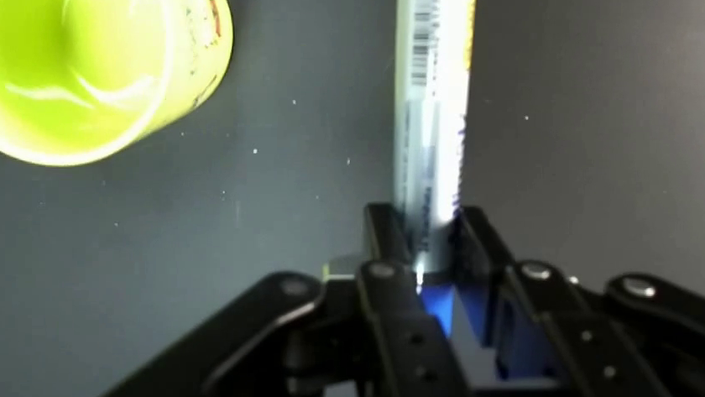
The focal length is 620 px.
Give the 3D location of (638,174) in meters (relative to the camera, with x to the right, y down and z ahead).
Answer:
(0.134, -0.011, 0.298)

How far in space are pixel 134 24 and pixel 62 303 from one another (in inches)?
5.99

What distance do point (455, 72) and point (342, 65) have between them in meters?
0.142

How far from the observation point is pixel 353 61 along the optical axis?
28.3 centimetres

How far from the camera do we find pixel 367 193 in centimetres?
30.1

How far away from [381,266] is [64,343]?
26.1cm

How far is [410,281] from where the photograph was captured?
126mm

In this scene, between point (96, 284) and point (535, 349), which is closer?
point (535, 349)

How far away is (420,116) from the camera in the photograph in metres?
0.152

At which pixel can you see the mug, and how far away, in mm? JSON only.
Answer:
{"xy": [29, 40], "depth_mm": 245}

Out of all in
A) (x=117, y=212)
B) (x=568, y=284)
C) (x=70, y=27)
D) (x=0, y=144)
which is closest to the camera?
(x=568, y=284)

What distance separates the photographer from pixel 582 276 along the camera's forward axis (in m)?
0.312

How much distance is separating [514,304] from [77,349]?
27.9 cm

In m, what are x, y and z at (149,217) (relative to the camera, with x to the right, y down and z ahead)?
(-0.102, 0.010, 0.305)

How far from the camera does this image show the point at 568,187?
29.9 centimetres

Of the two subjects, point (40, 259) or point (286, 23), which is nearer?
point (286, 23)

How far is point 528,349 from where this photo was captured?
112mm

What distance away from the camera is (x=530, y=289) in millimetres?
124
